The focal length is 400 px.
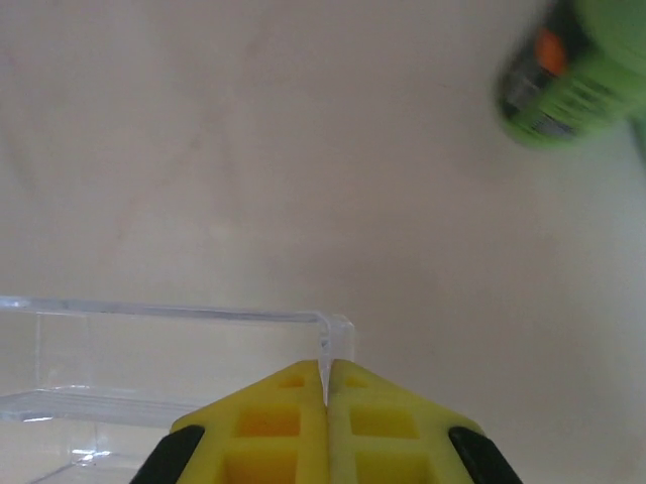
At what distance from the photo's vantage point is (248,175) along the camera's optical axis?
0.20 meters

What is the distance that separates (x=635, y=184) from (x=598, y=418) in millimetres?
106

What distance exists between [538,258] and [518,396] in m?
0.06

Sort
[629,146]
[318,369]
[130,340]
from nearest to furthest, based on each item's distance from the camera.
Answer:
[318,369] → [629,146] → [130,340]

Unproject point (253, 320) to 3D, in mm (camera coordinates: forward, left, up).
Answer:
(201, 34, -40)

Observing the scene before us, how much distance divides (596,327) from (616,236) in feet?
0.14

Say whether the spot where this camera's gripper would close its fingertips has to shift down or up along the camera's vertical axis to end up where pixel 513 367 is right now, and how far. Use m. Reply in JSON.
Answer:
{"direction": "down", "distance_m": 0.024}

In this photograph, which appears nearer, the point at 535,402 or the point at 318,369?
the point at 318,369

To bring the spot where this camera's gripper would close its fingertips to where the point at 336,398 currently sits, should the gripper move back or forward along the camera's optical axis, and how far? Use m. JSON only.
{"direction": "back", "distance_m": 0.022}

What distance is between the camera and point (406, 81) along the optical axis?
0.19 meters

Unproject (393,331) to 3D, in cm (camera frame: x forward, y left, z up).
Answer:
(19.1, -3.5, -4.3)

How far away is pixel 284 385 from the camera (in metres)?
0.08

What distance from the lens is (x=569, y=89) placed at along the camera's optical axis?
124 mm

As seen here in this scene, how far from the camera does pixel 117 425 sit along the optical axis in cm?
21.3

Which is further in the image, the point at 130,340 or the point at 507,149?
the point at 130,340

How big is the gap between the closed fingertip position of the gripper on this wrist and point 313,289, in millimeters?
103

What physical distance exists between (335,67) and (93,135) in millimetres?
136

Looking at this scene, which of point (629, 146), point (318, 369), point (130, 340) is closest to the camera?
point (318, 369)

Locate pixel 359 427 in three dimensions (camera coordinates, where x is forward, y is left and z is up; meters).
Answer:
(0.071, -0.007, -0.033)

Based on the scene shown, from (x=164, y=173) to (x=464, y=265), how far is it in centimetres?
15.9

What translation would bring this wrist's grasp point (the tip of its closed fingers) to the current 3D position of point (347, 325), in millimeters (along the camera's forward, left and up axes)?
(100, -12, -7)

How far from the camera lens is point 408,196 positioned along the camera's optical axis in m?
0.19

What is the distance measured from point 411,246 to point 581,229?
0.247ft

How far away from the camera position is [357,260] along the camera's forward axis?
193mm

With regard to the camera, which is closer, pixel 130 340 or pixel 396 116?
pixel 396 116

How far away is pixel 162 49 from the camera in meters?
0.21

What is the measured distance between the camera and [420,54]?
0.611 feet
